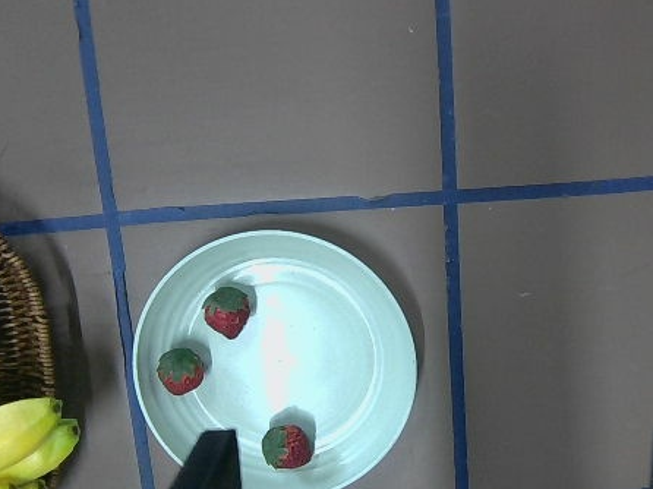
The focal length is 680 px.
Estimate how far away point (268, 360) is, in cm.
49.8
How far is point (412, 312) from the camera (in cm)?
49.5
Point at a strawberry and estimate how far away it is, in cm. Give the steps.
Position in the image: (287, 447)
Opposite edges: (262, 446), (312, 446)
Size in pixels = 312 - 262 = 50 px
Physical size ~ 3.6 cm
Distance from the camera = focal length * physical size / size in pixels = 680 * 3.6 / 50 = 49.0 cm
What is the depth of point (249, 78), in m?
0.462
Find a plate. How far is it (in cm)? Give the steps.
Position in the image: (319, 362)
Opposite edges: (148, 299), (401, 428)
Size in pixels = sqrt((401 - 148)**2 + (428 - 299)**2) = 284 px
Physical size ~ 19.7 cm
Distance from the camera = focal length * physical size / size in pixels = 680 * 19.7 / 284 = 47.2 cm
